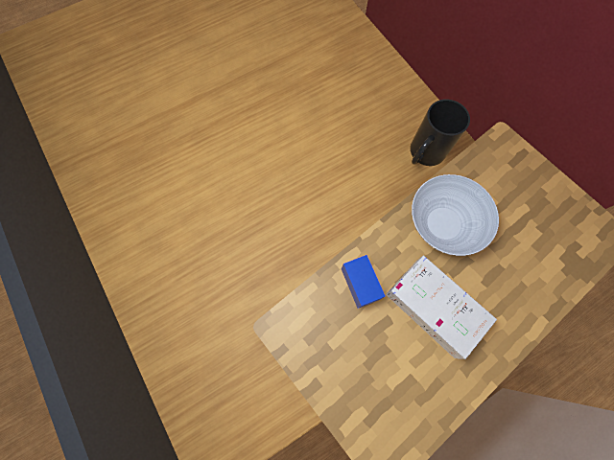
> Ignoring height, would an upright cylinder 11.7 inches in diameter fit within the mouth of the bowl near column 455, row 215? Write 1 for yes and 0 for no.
0
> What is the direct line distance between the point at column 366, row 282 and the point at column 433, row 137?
10.6 inches
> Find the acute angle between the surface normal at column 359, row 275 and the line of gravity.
0°
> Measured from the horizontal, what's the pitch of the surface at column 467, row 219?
41°
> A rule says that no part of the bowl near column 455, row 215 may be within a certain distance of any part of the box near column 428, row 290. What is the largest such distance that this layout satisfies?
0.8 inches
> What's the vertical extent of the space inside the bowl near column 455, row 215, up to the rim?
2.0 inches
